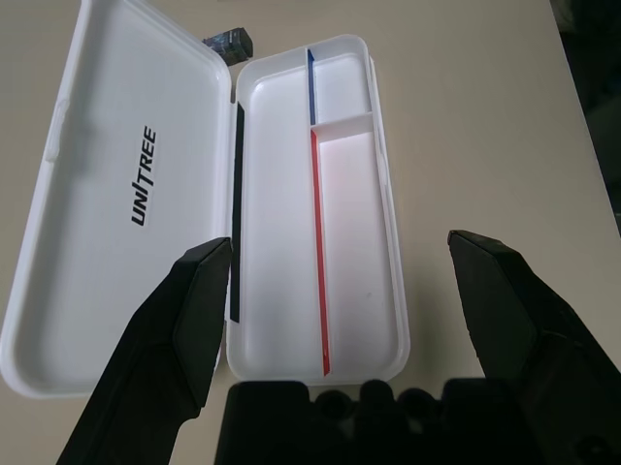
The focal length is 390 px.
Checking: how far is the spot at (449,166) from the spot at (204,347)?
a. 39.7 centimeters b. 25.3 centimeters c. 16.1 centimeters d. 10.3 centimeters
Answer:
c
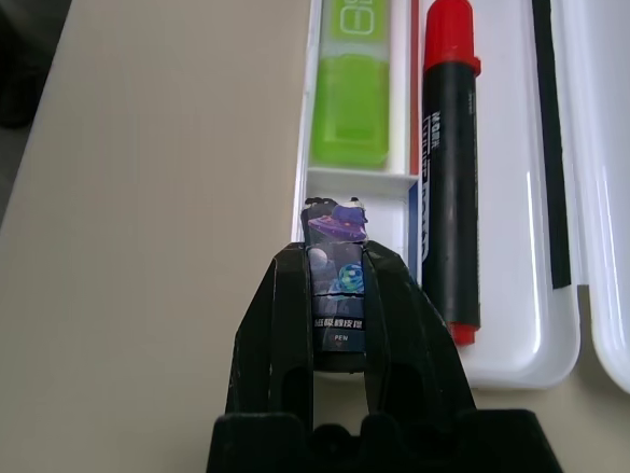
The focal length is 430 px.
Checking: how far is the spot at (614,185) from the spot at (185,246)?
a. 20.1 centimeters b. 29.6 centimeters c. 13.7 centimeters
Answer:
c
